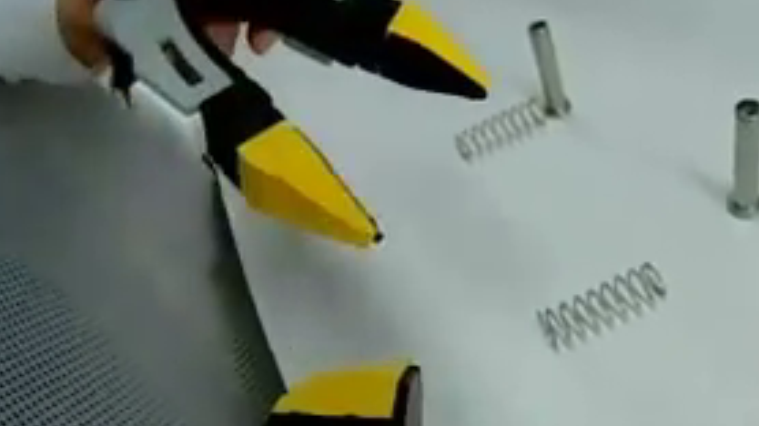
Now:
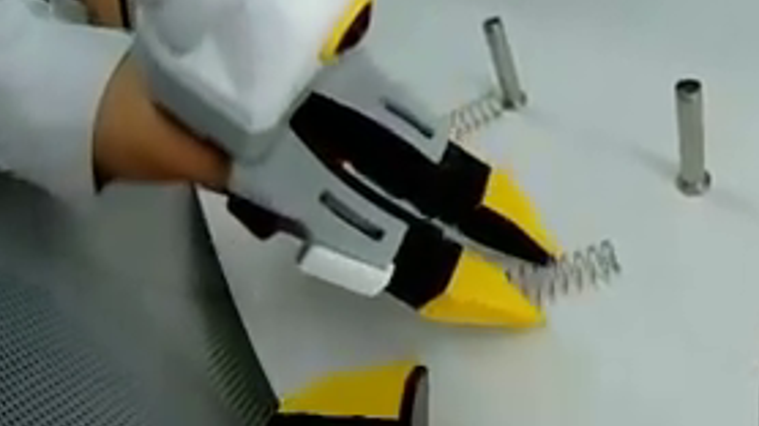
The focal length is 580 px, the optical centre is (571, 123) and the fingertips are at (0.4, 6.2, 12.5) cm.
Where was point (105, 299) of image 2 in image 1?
[120, 301]
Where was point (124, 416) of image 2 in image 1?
[134, 425]
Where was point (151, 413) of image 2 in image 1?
[163, 422]
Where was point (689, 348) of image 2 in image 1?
[729, 374]
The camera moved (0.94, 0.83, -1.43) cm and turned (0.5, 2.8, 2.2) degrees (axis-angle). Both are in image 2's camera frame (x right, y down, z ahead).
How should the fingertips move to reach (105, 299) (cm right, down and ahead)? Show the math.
Same point in image 1: (120, 301)
Lens distortion: too large to triangulate
Depth ≈ 20.6 cm
Right of the camera ≈ -22.9 cm
Down from the camera ≈ 8.7 cm
From the fingertips = (right, down, depth) − fingertips = (-22.9, 8.7, 20.6) − (0.4, 6.2, 12.5) = (-23.3, 2.5, 8.1) cm
Between the fingers? no
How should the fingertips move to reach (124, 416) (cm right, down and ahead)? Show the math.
Same point in image 1: (134, 425)
Lens distortion: too large to triangulate
Depth ≈ 16.2 cm
Right of the camera ≈ -18.5 cm
Down from the camera ≈ 12.1 cm
From the fingertips = (right, down, depth) − fingertips = (-18.5, 12.1, 16.2) − (0.4, 6.2, 12.5) = (-18.9, 5.9, 3.7) cm
Between the fingers? no
